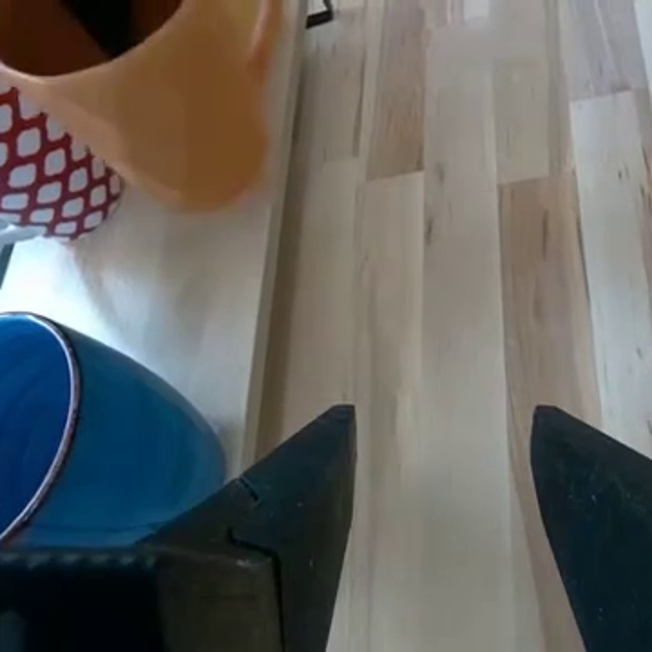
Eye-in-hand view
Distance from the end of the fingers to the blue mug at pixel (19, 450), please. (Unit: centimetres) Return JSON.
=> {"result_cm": 21.2}
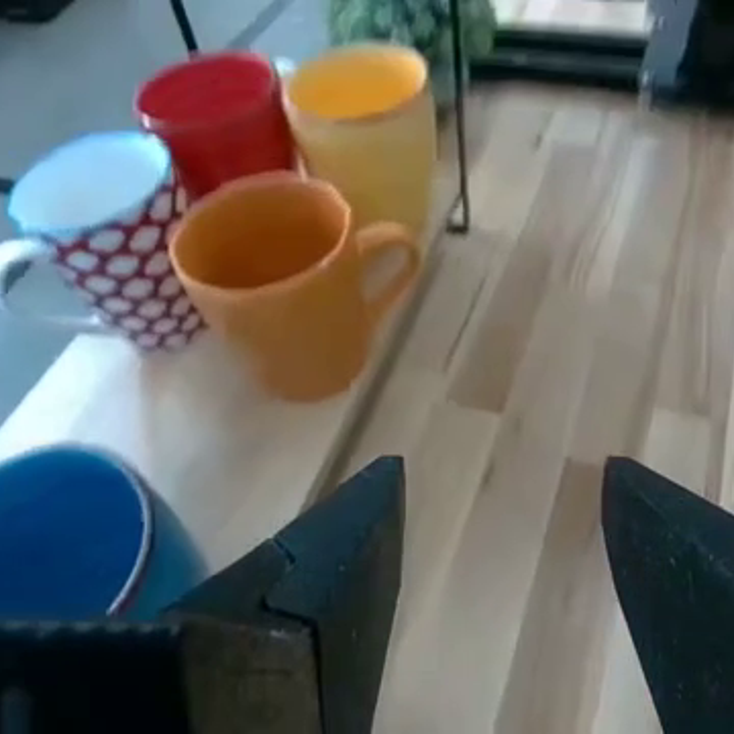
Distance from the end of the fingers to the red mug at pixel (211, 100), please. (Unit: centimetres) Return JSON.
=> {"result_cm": 39.0}
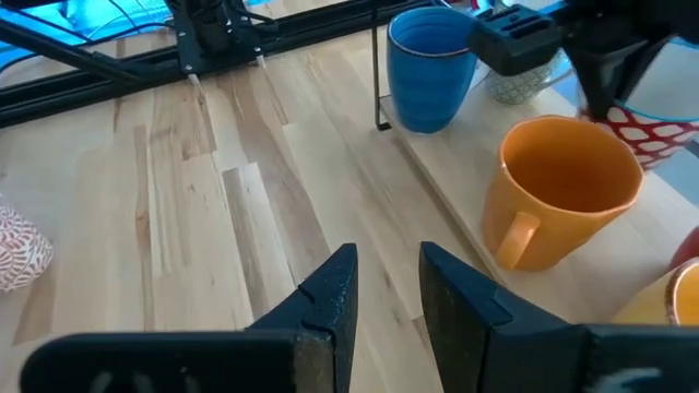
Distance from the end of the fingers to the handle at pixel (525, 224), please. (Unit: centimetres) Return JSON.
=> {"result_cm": 14.6}
